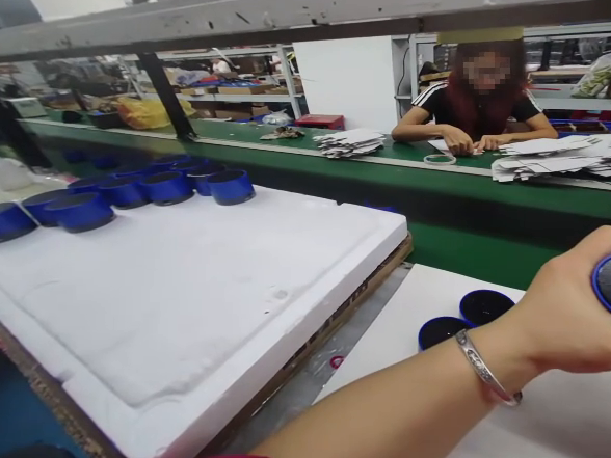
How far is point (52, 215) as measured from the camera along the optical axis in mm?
539

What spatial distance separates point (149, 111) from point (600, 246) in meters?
1.850

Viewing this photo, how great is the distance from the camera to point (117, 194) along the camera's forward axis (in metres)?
0.577

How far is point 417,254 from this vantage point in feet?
2.239

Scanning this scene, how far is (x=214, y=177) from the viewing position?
0.517m

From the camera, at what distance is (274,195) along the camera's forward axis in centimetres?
54.1

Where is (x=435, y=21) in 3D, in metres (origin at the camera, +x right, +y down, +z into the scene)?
(0.228, -0.511, 0.495)

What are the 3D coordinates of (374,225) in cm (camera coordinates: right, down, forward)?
(8.7, -0.5, 41.3)

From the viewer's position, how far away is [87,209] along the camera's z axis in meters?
0.534

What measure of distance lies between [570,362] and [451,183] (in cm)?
62.3

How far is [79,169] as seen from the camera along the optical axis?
3.906 feet

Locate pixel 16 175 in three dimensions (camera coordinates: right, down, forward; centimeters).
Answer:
(-80.8, -22.5, 117.4)

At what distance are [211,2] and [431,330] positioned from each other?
1.690 ft

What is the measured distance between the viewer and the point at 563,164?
0.593m

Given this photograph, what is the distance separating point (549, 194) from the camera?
584 millimetres
